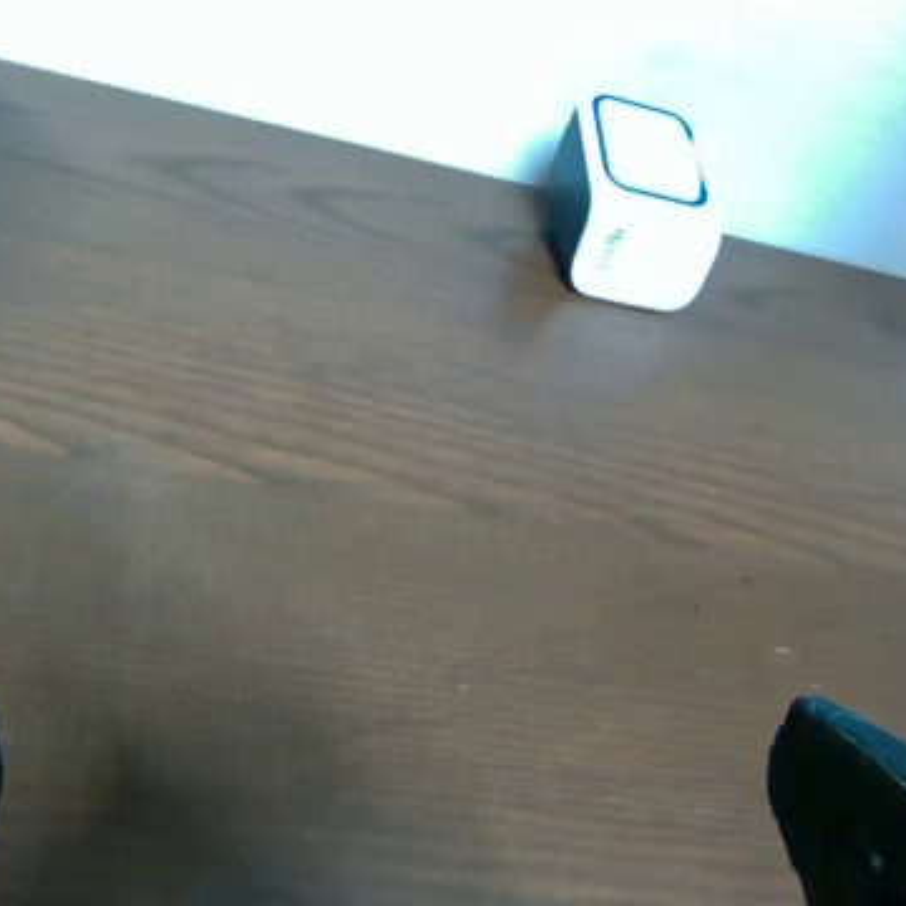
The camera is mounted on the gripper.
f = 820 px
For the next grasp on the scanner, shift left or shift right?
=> right
